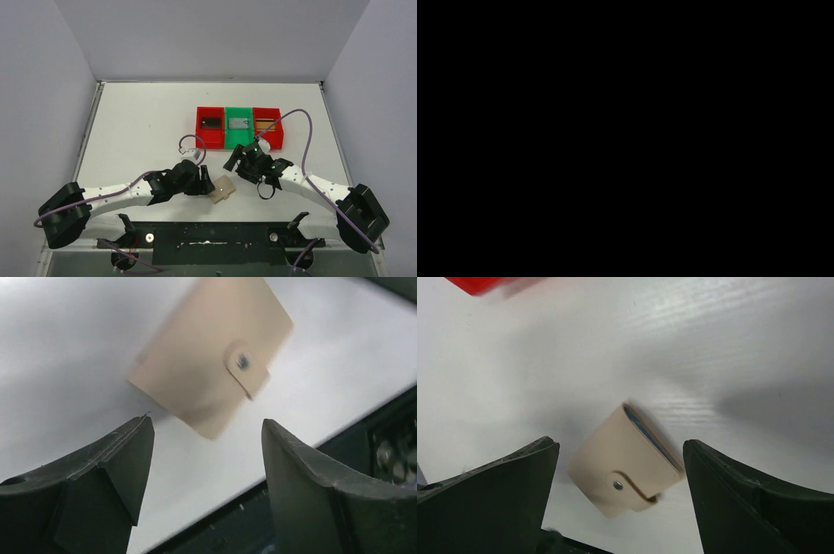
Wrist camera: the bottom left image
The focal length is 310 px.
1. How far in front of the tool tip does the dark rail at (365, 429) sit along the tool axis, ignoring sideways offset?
Approx. 9.7 centimeters.
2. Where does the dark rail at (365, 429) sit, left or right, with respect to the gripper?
Right.
